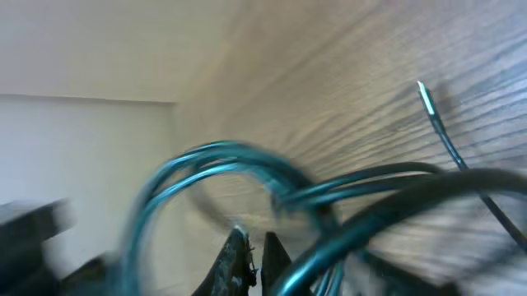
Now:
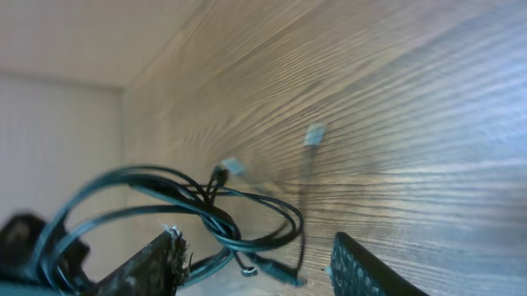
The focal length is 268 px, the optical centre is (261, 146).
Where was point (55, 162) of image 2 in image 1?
[117, 182]
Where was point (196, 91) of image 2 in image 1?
[248, 103]
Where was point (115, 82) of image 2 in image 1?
[166, 98]
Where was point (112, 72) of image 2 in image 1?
[162, 89]
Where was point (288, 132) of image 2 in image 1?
[374, 151]
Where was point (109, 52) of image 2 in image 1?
[156, 69]
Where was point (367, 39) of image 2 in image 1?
[509, 11]
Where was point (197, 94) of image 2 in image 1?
[250, 106]
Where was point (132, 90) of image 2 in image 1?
[182, 105]
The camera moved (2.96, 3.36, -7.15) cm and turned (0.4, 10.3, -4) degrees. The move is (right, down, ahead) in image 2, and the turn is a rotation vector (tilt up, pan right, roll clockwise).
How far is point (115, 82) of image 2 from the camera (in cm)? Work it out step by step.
In image 1: (166, 98)
Lens distortion: small
Corrected for the turn = (166, 98) rotated by (-0.4, -10.3, 4) degrees = (112, 87)
Disparity in y = 87 − 82 = 5 px, too small to triangulate
Depth by eye ≈ 89.8 cm
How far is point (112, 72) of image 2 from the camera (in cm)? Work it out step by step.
In image 1: (162, 89)
Lens distortion: small
Corrected for the turn = (162, 89) rotated by (-0.4, -10.3, 4) degrees = (108, 77)
Disparity in y = 77 − 72 = 5 px, too small to triangulate
Depth by eye ≈ 82.1 cm
